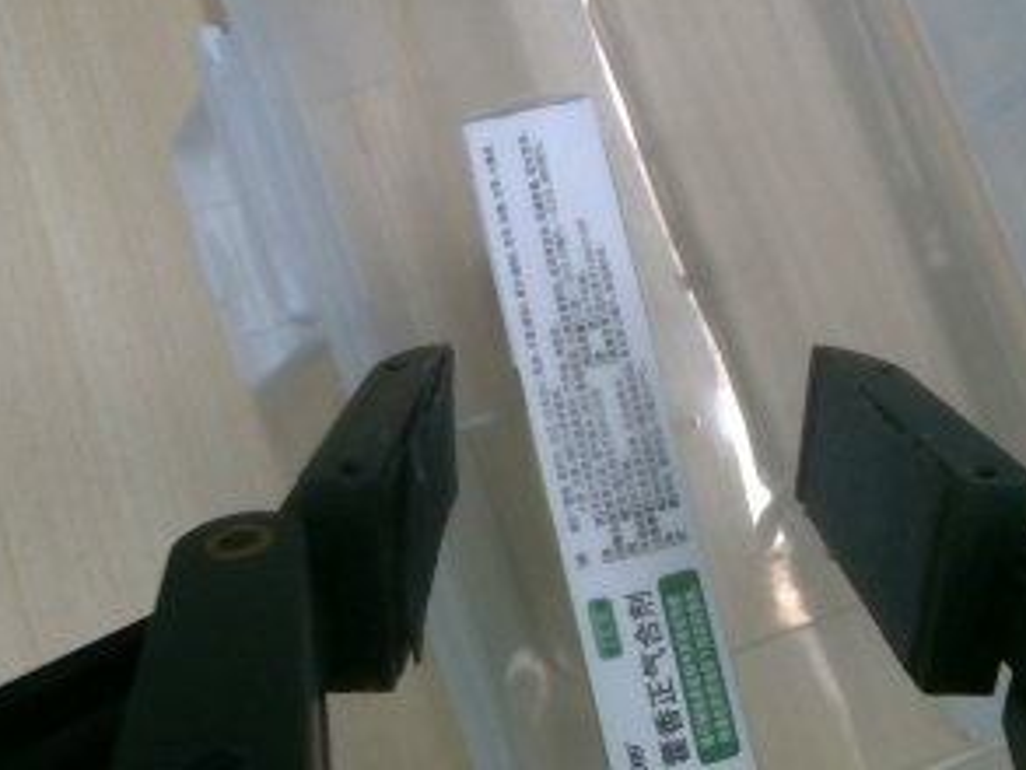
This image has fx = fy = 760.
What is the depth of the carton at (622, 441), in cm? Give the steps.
Actual size: about 2.6 cm
Edge pixels: (540, 462), (669, 430)
Size in the image = sqrt((669 - 540)^2 + (462 - 430)^2) = 133 px
Depth = focal length * actual size / size in the image = 760 * 2.6 / 133 = 14.9 cm
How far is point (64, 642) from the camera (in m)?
0.235
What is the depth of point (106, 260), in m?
0.246
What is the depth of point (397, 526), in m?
0.075
